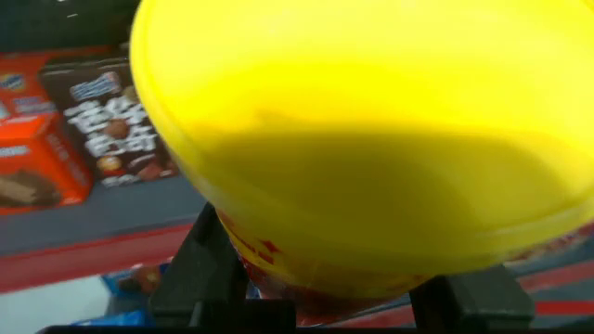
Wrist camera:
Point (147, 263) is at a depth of 13.0 in.
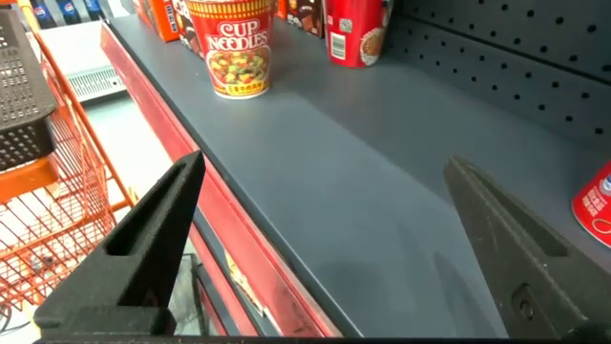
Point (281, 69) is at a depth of 16.5 in.
